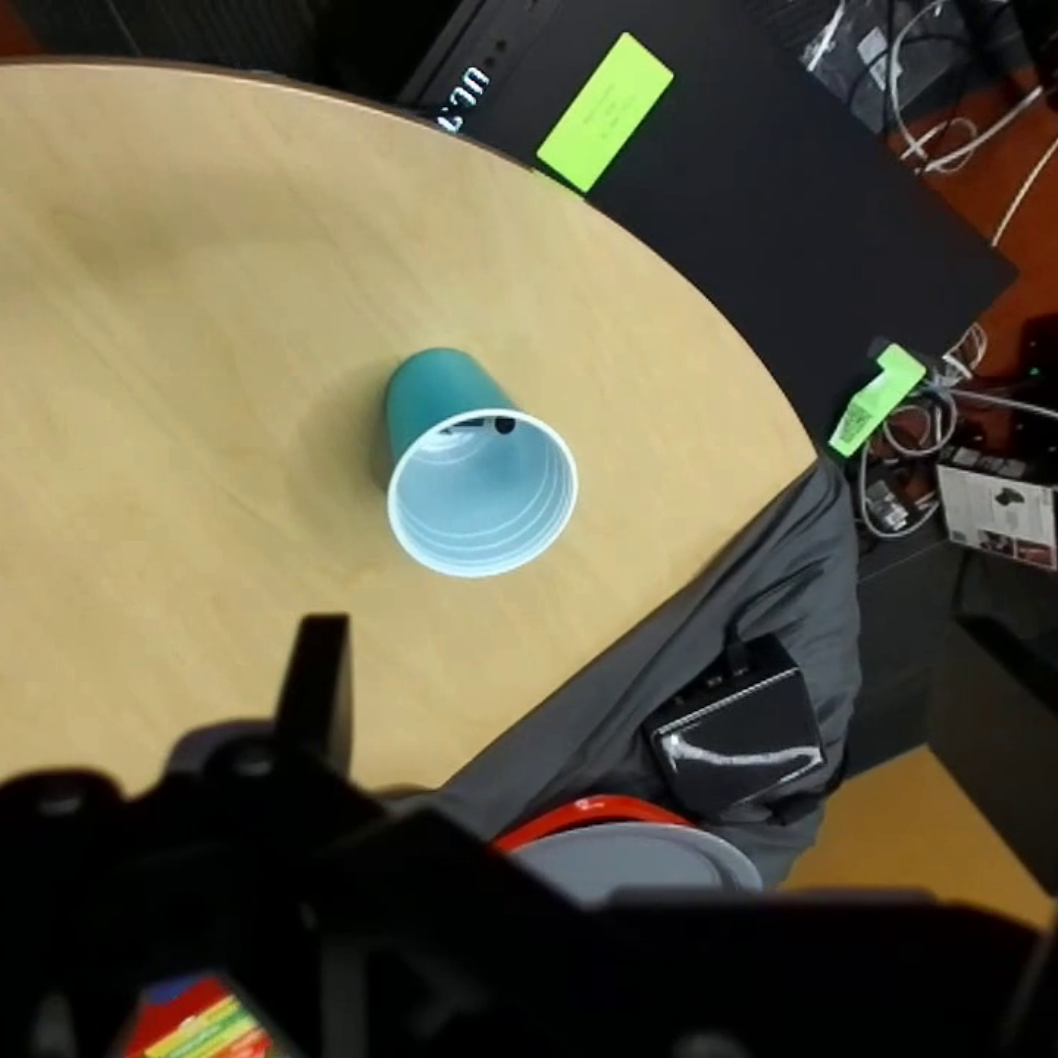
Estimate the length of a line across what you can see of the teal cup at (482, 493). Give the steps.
Physical size: about 11.9 cm
Edges: (478, 363), (485, 576)
Size in the image = sqrt((485 - 478)^2 + (576 - 363)^2) = 213 px
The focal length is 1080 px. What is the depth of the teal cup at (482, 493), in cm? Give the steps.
Depth = focal length * physical size / size in the image = 1080 * 11.9 / 213 = 60.3 cm
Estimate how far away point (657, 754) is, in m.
0.789
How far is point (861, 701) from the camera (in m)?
2.000
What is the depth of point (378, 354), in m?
0.618
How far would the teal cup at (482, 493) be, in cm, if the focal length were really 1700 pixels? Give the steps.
Depth = focal length * physical size / size in the image = 1700 * 11.9 / 213 = 95.0 cm
